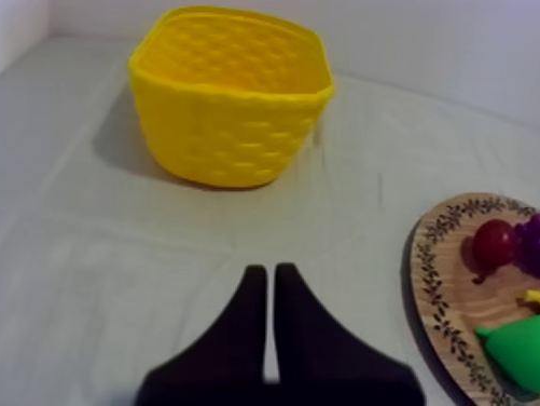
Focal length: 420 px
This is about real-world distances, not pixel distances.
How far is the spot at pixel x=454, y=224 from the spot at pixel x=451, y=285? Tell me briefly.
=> Just about 9.3 centimetres.
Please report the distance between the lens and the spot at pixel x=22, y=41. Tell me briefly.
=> The spot at pixel x=22, y=41 sits about 56.1 centimetres away.
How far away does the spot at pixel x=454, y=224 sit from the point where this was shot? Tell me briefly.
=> Around 43.5 centimetres.
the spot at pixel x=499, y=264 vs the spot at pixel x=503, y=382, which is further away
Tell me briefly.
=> I'd go with the spot at pixel x=499, y=264.
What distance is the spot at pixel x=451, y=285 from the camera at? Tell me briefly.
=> 36.8 centimetres.
